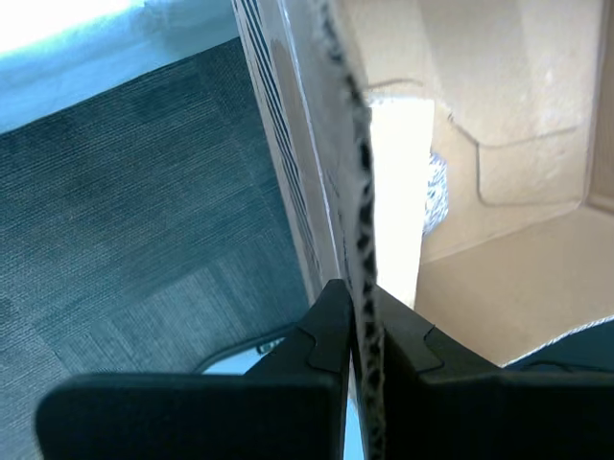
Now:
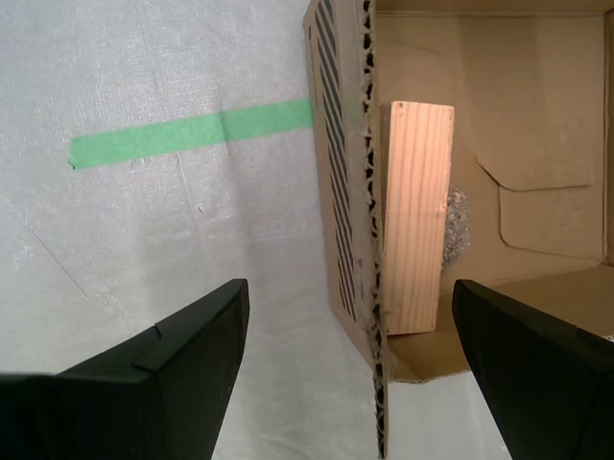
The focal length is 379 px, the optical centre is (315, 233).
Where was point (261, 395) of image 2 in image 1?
hidden
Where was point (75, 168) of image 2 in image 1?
out of view
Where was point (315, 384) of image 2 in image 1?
hidden
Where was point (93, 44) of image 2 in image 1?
out of view
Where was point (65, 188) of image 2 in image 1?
out of view
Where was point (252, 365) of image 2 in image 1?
hidden
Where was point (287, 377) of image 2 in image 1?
hidden
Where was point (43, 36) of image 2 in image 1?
out of view
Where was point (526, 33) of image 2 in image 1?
out of view
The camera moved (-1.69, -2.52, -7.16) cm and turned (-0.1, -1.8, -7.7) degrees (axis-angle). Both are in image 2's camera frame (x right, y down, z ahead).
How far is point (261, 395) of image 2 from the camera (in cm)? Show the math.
Match in image 1: hidden, so can't triangulate
Depth by eye ≈ 26.1 cm
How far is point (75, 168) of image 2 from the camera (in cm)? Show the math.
Match in image 1: out of view, so can't triangulate
Depth by eye ≈ 22.3 cm
